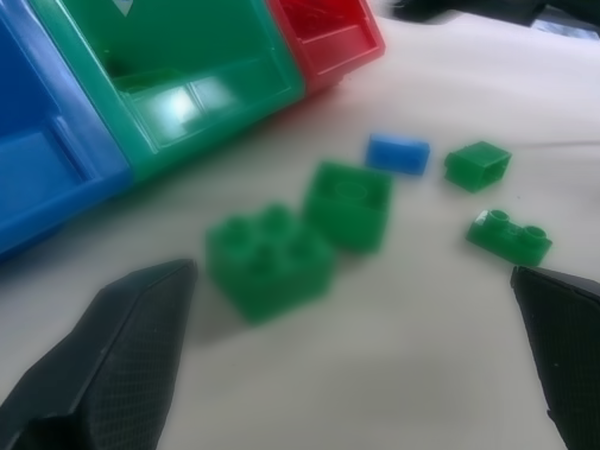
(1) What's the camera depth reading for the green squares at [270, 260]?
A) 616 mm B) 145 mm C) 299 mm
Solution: B
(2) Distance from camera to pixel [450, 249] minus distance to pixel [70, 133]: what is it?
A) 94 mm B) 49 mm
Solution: B
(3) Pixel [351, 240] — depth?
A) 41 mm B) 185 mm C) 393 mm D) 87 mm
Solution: B
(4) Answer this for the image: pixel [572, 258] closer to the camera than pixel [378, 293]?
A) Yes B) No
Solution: B
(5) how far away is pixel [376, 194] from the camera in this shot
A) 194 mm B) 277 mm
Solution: A
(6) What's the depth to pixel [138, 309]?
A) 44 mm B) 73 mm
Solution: B
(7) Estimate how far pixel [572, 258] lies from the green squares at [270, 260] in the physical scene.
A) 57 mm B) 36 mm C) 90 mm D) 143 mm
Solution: D
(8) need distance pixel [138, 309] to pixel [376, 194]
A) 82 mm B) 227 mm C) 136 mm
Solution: C
